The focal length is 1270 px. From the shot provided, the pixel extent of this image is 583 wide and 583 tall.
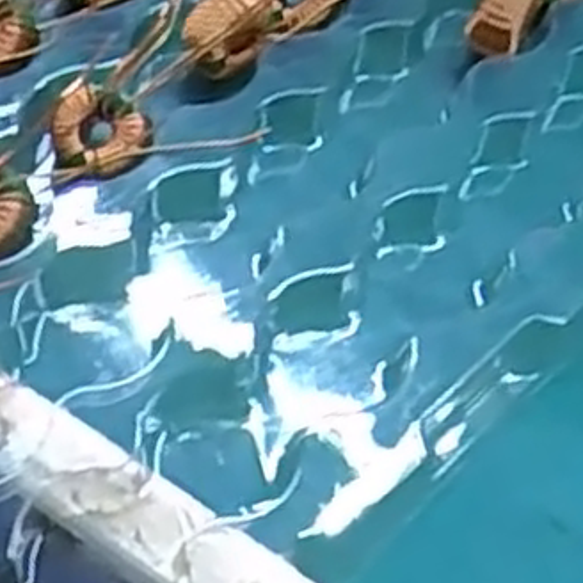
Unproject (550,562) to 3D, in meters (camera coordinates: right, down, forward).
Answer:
(0.053, 0.056, 0.267)

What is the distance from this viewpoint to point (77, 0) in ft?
0.98

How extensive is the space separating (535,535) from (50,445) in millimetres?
102

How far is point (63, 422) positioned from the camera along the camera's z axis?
259mm

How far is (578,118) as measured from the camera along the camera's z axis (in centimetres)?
32.8

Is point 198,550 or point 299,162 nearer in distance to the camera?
point 198,550

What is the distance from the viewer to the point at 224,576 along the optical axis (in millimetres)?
249

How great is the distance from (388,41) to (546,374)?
0.300 feet

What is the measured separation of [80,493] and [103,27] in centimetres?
11.1

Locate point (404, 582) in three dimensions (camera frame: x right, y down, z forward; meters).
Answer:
(0.022, 0.058, 0.255)

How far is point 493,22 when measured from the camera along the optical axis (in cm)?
31.0

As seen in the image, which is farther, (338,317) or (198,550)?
(338,317)

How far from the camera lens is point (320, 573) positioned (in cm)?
25.3

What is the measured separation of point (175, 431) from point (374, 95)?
0.353 feet

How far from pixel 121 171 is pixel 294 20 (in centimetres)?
6.1

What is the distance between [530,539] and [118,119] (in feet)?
0.42

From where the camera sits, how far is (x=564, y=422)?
279 mm

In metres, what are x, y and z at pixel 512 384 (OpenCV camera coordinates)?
(0.047, 0.020, 0.276)

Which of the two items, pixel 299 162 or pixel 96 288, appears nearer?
pixel 96 288

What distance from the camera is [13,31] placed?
0.956ft

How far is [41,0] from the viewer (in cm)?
29.8
